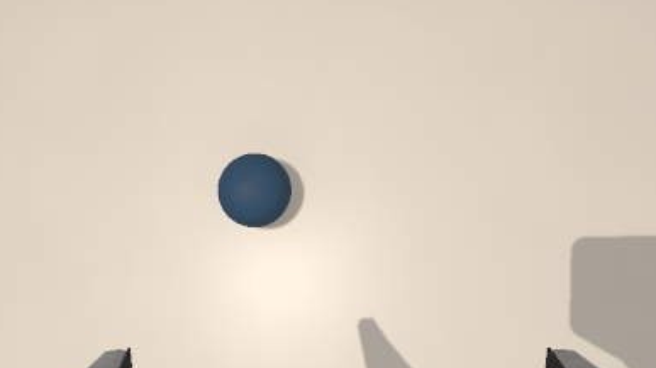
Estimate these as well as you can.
### I'm trying to aim at the surface at [209, 50] — tell me the sideways and up/down shift. I need it in cm.
Left 6.5 centimetres / up 4.0 centimetres.

### The ball: left or right of the hand?
Left.

### Work out how far left or right the surface at [621, 5] is from the claw. I need it in cm.
Right 18.8 centimetres.

### how much do we shift the wrist sideways to center the fingers on the surface at [463, 190]
I need it in cm.
Right 9.0 centimetres.

### Please tell me the depth of the ball as seen from the camera. I need it in cm.
Approximately 30.5 centimetres.

### Based on the wrist camera, what up or down move of the end effector aligns it with the surface at [621, 5]? I need it in cm.
Up 7.1 centimetres.

